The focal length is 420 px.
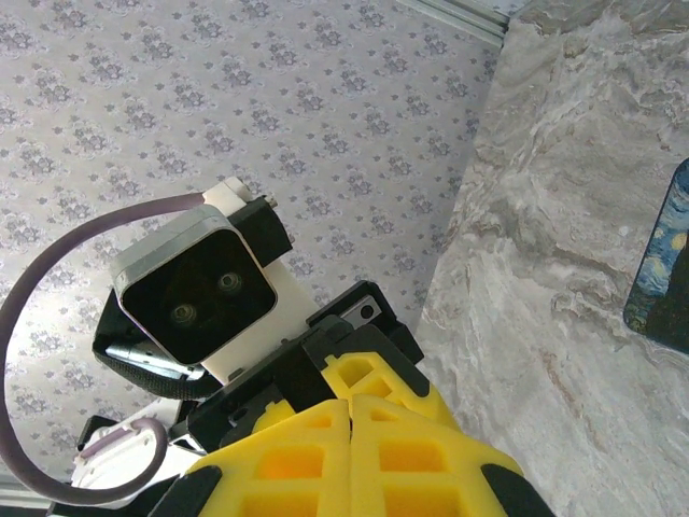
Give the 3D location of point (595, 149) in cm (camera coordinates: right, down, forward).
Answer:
(27.9, -12.2, 46.4)

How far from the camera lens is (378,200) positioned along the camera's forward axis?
2.614 feet

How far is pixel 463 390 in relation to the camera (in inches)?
23.34

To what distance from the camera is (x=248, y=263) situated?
0.146m

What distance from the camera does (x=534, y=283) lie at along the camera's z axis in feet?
1.664

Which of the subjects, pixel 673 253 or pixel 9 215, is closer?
pixel 673 253

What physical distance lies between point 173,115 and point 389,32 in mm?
407

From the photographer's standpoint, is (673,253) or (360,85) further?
(360,85)

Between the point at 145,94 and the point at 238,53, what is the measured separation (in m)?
0.167

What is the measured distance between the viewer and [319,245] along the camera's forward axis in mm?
784

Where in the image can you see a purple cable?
[15, 312]

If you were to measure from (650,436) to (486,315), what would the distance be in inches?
10.29

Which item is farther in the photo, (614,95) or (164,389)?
(614,95)

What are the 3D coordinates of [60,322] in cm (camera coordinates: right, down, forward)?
(-48.3, 10.8, 70.5)

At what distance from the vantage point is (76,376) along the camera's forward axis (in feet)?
2.372

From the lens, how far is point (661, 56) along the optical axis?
41.4cm

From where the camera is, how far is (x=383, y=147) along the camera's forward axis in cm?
78.4
